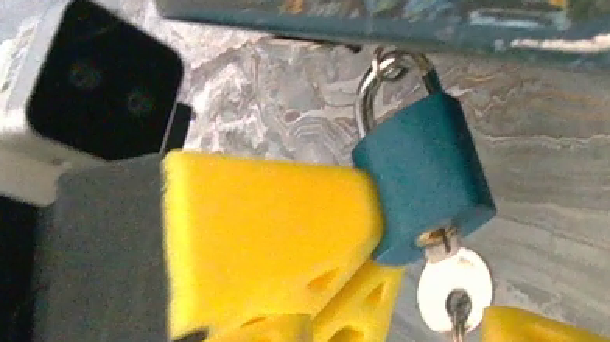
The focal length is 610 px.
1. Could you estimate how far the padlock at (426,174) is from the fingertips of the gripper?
1.1 inches.
